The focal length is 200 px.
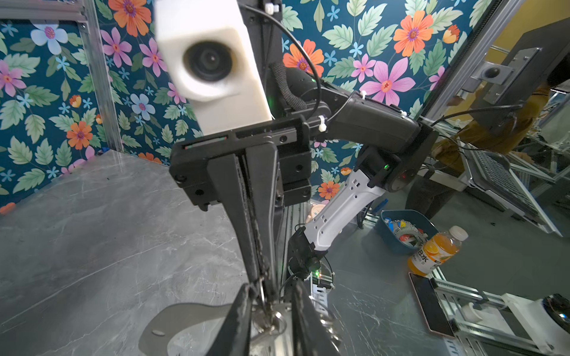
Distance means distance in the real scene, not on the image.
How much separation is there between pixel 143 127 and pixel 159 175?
0.19 m

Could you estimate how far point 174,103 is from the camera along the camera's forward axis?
68.7 cm

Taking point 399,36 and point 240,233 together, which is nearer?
point 240,233

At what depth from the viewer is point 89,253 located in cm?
47.3

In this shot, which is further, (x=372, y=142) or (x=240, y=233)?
(x=372, y=142)

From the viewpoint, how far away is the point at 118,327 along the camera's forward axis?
390 mm

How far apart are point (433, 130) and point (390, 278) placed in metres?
0.51

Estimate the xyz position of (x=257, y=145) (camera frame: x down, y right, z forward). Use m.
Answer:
(-0.021, -0.010, 0.129)

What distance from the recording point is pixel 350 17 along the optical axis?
1.631 feet

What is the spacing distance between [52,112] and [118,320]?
0.57 meters

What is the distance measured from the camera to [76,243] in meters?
0.48

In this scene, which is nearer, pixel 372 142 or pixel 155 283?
pixel 372 142

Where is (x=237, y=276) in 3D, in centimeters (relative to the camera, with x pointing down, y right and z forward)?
(23.7, -9.4, 52.4)

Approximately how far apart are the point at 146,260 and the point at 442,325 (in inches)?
32.46

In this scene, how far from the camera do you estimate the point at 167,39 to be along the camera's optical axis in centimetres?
7.6

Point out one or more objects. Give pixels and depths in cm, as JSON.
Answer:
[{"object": "juice bottle", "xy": [438, 251], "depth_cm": 60.9}, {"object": "blue bin", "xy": [404, 231], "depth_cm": 77.3}]

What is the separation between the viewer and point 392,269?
0.67 meters

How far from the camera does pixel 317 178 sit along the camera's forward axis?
0.77 m
